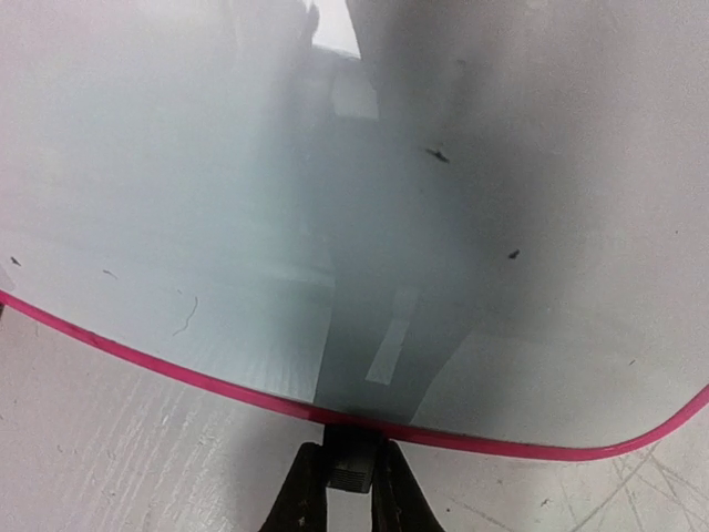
Given pixel x=525, y=215 and pixel x=332, y=395, return the one farther from the camera. Pixel x=332, y=395
Given pixel x=202, y=102 and pixel x=49, y=492, return the one farther from the camera. Pixel x=49, y=492
Give an estimate of the distance between pixel x=49, y=492 and pixel x=351, y=214. Approximately 149 mm
what depth is the black clip at pixel x=352, y=476 at Approximately 90 mm
